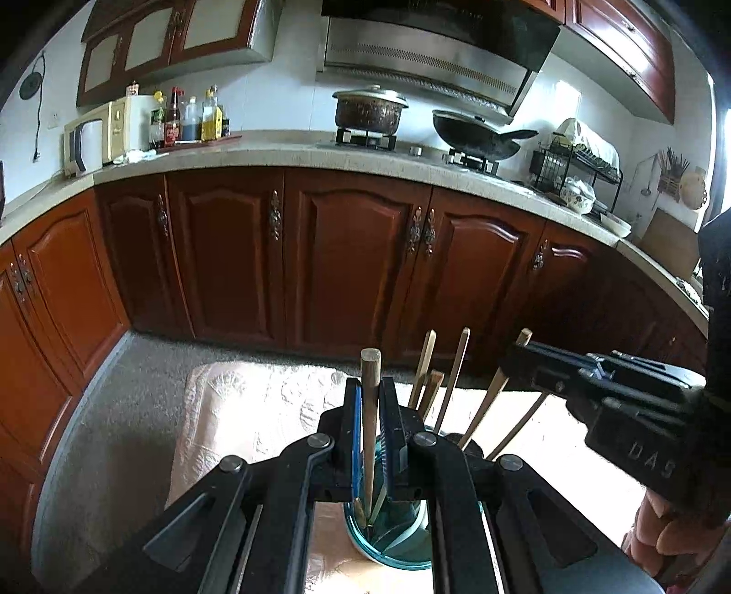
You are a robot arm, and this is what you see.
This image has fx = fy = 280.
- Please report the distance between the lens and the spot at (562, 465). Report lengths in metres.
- 0.319 m
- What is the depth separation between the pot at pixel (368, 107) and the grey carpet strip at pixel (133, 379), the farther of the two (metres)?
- 0.173 m
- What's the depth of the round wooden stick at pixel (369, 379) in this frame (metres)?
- 0.115 m
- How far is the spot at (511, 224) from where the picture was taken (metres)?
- 0.748 m
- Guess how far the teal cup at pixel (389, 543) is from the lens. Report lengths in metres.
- 0.180 m
